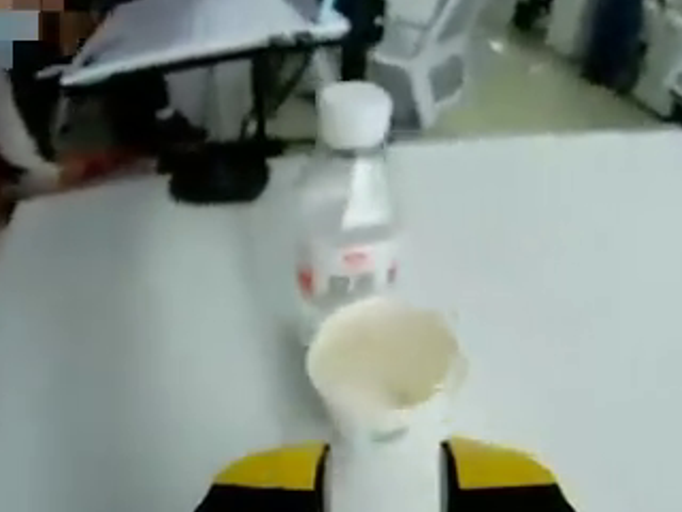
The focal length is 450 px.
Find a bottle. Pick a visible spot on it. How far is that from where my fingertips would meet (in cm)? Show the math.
Where the fingertips would meet: pixel (408, 425), depth ≈ 12.8 cm
Bottle: pixel (346, 210), depth ≈ 20.3 cm
Ahead = object depth - fingertip depth = 20.3 - 12.8 = 7.5 cm
Right of the fingertips ≈ -2.2 cm
Down from the fingertips ≈ -6.9 cm
Distance = √(ahead² + right² + down²) = √(7.5² + (-2.2)² + (-6.9)²) = 10.4 cm
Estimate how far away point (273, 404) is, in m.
0.257
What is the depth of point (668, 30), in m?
2.459
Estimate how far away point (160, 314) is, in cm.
30.0
